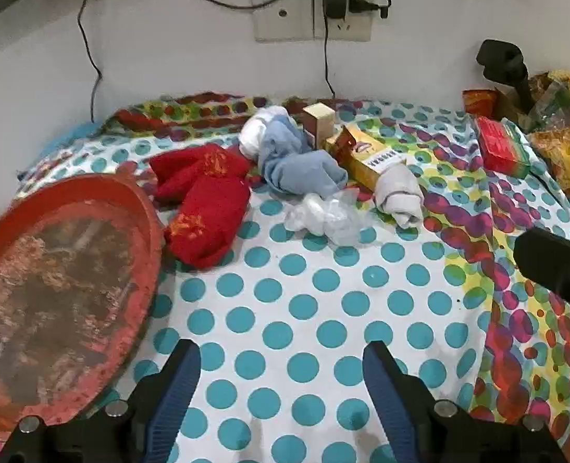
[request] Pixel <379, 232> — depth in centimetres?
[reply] 31.0cm.
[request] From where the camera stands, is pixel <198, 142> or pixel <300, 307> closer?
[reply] Pixel <300, 307>.
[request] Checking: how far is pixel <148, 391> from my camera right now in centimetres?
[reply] 7.8cm.
